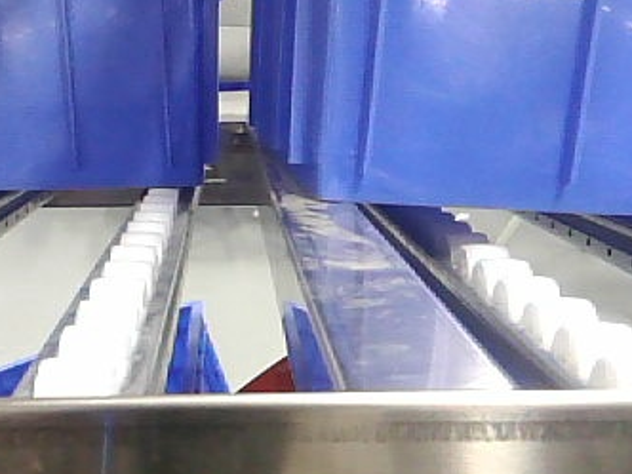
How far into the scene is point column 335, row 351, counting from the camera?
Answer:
Depth: 0.283 m.
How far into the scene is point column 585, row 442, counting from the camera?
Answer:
Depth: 0.200 m.
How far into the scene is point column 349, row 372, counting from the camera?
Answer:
Depth: 0.262 m.
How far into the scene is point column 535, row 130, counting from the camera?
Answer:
Depth: 0.484 m.
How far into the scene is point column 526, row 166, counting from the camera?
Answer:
Depth: 0.490 m.
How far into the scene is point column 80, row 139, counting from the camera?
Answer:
Depth: 0.674 m.
